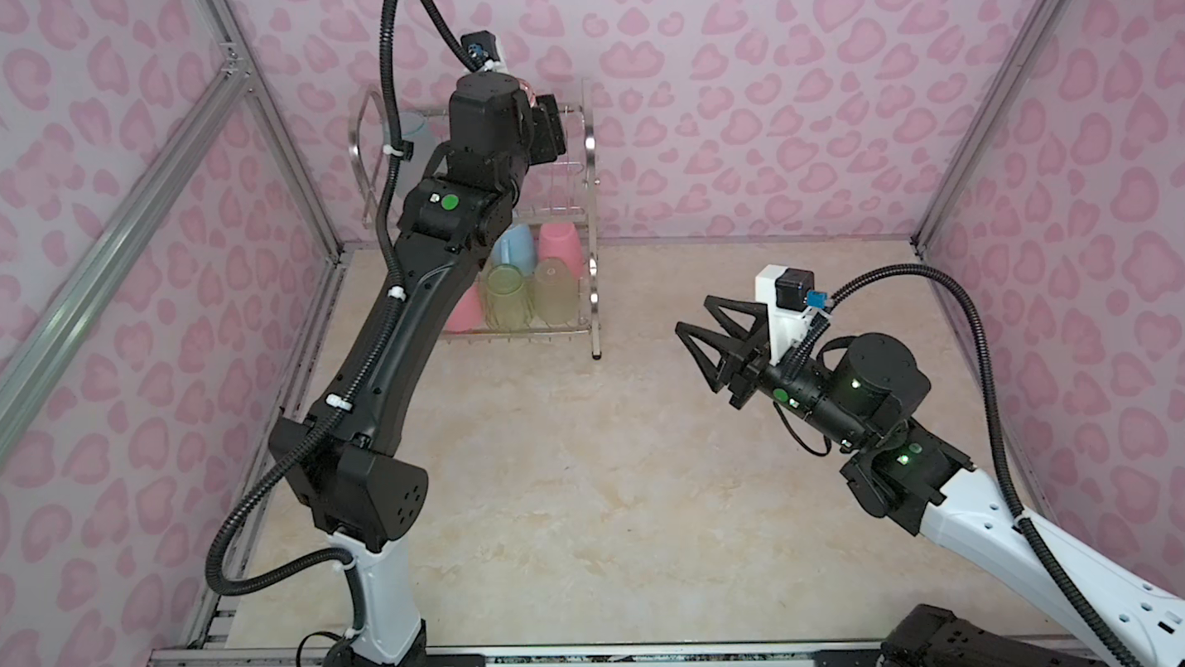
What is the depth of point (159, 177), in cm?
75.9
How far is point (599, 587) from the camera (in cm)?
82.7
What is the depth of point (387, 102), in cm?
52.3
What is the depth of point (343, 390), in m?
0.483
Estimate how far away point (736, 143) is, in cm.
109.9
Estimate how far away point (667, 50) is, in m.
0.975
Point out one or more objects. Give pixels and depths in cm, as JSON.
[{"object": "left aluminium frame beam", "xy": [233, 78], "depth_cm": 90.7}]
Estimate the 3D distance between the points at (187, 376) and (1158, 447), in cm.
126.5
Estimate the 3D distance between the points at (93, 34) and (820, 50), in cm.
96.2
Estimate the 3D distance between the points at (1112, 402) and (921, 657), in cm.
47.4
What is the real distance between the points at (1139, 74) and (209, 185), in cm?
126.1
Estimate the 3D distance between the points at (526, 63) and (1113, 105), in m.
0.821
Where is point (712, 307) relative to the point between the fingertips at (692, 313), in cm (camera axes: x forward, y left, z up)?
1.2, -2.4, 0.6
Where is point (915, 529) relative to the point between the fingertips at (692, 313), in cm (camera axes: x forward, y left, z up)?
-13.1, -17.5, -18.5
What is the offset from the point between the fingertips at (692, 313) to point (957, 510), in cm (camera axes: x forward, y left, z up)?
-16.6, -19.1, -15.6
